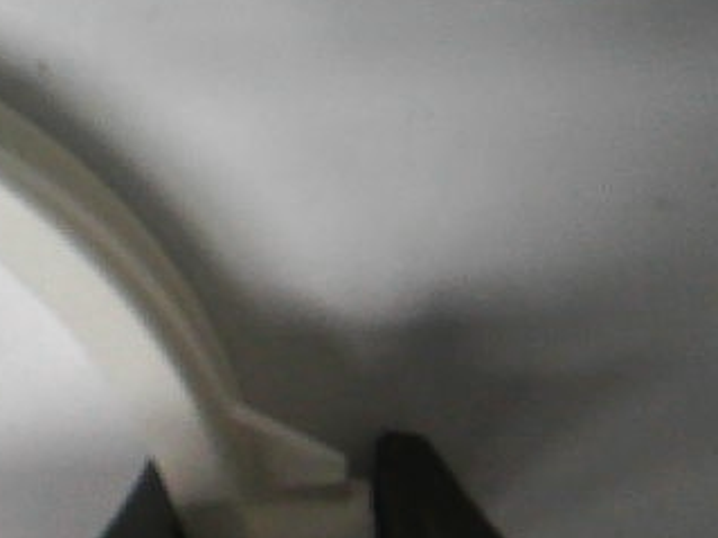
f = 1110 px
Operator: Depth reading at point (39, 232)?
A: 4 inches
B: 7 inches
Robot: A
Operator: Would you say point (248, 219) lies more than 3 inches from where the camera is?
A: Yes
B: No
Robot: A
Operator: How far apart are point (575, 223) and point (39, 232) in real space, point to point?
A: 1 inch
B: 2 inches
Robot: B
Operator: Give me the depth of point (638, 264).
A: 8 inches
B: 5 inches
Robot: B
Operator: Kindly provide the distance between point (374, 154) and point (246, 408). Roughly is fine.
Robot: 1 inch
Operator: Is point (575, 223) in excess of 2 inches from the lens?
A: Yes
B: No
Robot: A
Operator: Straight-line distance, point (248, 219) to point (581, 536)?
A: 4 inches
B: 17 inches
C: 2 inches
D: 8 inches
Robot: C
